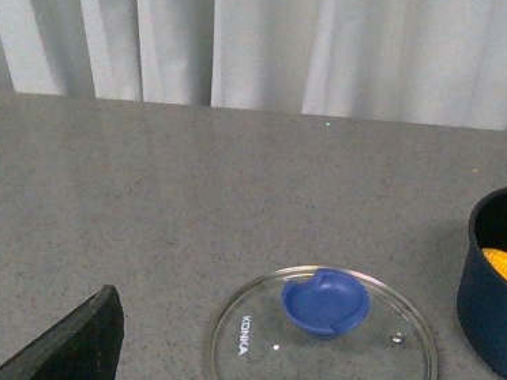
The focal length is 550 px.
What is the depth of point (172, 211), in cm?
55.7
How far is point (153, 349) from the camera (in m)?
0.401
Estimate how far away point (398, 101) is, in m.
0.751
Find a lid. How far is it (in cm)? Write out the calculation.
Position in the image: (320, 360)
Edge pixels: (206, 359), (436, 359)
Apparent size = 436 - 206 = 230 px
Physical size ≈ 16.7 cm
Depth = focal length * physical size / apparent size = 550 * 16.7 / 230 = 39.9 cm
